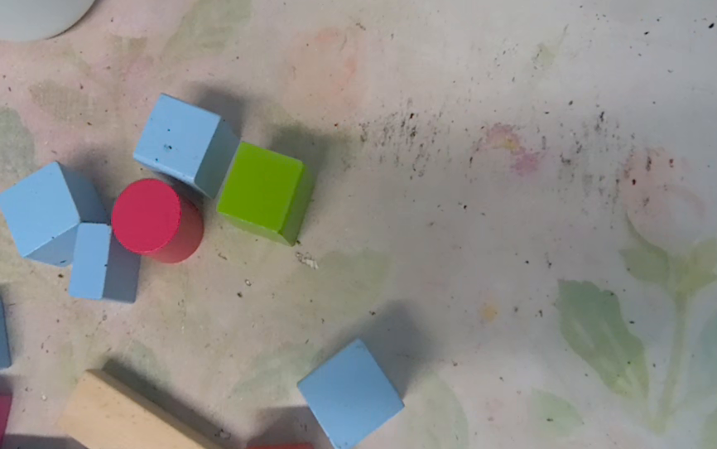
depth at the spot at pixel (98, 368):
24.7 cm.
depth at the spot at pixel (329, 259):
25.3 cm.
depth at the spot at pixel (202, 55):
27.5 cm.
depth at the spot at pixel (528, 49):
26.9 cm.
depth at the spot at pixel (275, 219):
22.5 cm.
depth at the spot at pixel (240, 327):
24.8 cm.
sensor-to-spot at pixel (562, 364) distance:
24.2 cm.
